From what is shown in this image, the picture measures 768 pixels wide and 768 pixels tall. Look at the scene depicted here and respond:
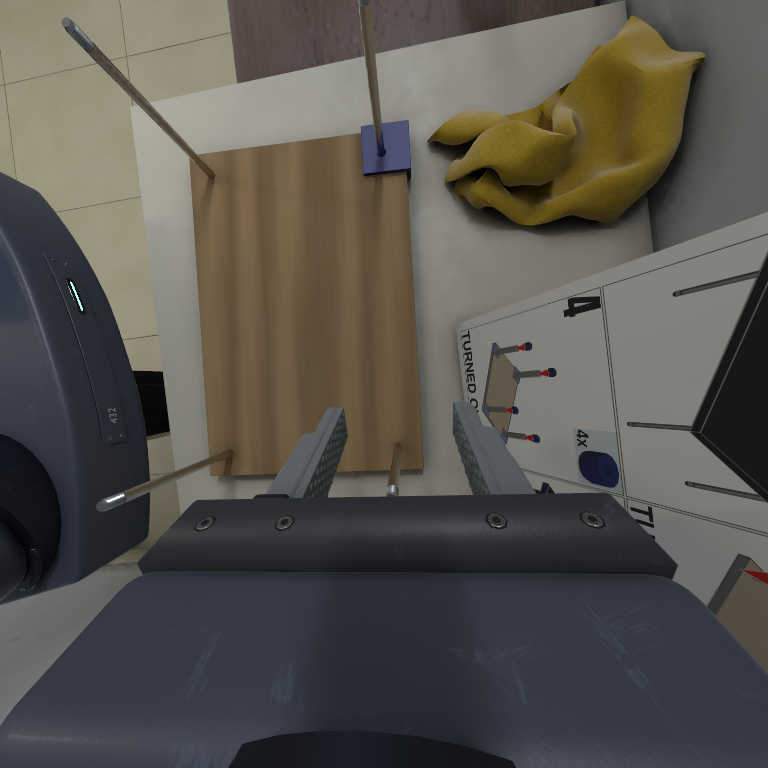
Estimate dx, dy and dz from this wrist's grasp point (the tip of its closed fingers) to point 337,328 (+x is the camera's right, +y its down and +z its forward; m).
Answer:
(-0.059, -0.081, 0.137)

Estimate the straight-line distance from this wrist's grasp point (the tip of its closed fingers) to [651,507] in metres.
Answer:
0.159

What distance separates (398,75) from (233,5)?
0.237m

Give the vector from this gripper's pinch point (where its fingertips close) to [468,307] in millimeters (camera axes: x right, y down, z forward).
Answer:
(84, -104, 142)

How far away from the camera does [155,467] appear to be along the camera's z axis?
1221 millimetres

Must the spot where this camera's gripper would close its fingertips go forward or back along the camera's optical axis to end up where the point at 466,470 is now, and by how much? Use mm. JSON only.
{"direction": "back", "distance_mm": 37}

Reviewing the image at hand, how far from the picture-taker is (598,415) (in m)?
0.185

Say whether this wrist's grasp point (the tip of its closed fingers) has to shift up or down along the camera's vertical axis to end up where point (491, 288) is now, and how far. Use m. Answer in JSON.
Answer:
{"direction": "up", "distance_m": 0.124}

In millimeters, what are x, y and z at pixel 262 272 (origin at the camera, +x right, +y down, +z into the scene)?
(-133, -122, 305)

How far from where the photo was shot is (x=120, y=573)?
108.1 centimetres

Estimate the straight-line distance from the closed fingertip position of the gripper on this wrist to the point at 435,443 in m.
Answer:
0.161

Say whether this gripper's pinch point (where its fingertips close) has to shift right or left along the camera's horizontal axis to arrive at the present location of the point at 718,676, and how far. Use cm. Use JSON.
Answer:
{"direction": "right", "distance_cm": 3.6}

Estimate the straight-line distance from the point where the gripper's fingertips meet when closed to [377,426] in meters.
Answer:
0.139

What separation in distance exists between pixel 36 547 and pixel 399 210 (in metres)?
0.469

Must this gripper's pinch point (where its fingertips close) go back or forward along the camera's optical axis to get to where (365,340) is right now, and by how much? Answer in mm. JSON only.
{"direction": "forward", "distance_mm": 135}

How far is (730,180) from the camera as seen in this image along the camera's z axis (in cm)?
21.9

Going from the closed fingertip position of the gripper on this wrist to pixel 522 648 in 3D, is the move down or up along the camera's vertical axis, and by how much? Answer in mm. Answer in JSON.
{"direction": "down", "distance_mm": 19}

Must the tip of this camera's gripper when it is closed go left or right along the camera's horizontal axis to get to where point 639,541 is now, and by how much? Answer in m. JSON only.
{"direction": "right", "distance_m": 0.043}

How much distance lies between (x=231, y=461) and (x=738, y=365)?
0.394 m

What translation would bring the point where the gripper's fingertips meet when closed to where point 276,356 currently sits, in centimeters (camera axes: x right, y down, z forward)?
(-12.7, -5.1, 14.3)
